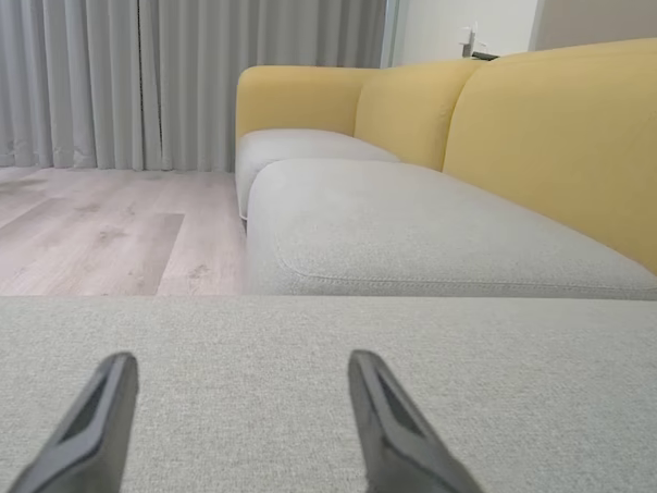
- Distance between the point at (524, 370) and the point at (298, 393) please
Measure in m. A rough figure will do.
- Roughly 0.15 meters in a straight line.
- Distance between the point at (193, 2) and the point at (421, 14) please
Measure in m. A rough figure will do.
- Roughly 1.44 meters in a straight line.
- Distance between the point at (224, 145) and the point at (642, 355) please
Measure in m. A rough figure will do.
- Roughly 3.55 meters in a straight line.
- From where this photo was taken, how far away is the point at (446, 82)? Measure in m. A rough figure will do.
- 1.87 meters, roughly.
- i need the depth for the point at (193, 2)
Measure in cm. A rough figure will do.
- About 349 centimeters.
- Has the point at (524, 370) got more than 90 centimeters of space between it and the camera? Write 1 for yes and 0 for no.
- 0
